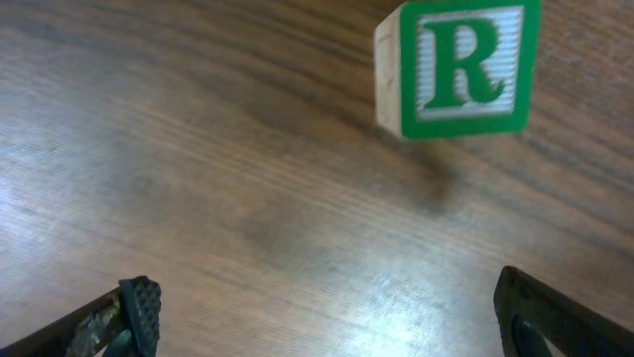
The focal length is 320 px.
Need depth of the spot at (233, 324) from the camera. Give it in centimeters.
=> 13.1
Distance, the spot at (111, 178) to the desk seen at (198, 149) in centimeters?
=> 3.4
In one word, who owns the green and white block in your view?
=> Unknown
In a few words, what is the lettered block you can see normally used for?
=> Children's play and learning letters
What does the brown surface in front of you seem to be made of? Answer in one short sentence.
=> It seems to be made of wood.
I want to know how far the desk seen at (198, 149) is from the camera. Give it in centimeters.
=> 10.9
